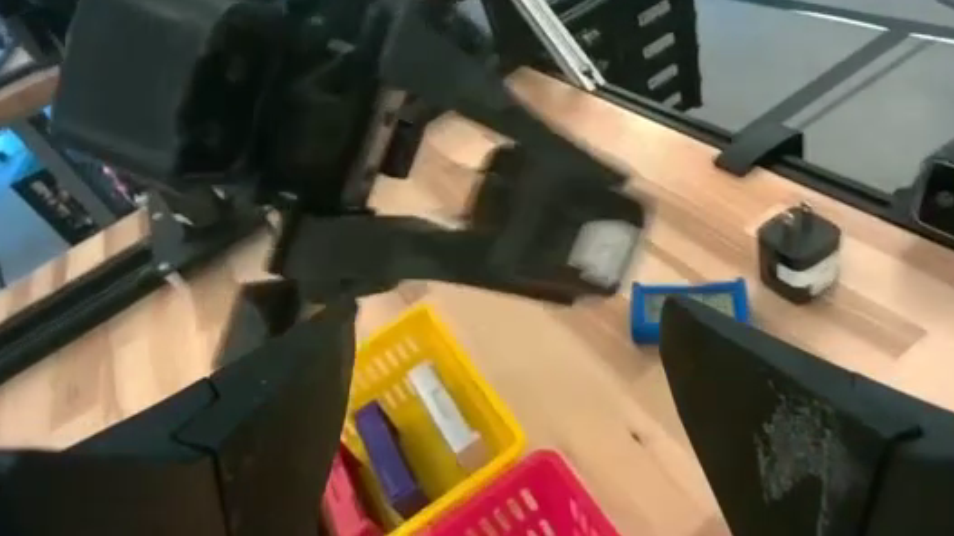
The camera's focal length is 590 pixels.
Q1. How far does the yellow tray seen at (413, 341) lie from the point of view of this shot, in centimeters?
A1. approx. 33.9 cm

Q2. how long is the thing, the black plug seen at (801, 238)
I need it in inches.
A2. approx. 2.0 in

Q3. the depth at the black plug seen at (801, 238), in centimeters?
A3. approx. 30.6 cm

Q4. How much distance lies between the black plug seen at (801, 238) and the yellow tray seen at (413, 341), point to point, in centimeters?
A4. approx. 21.7 cm

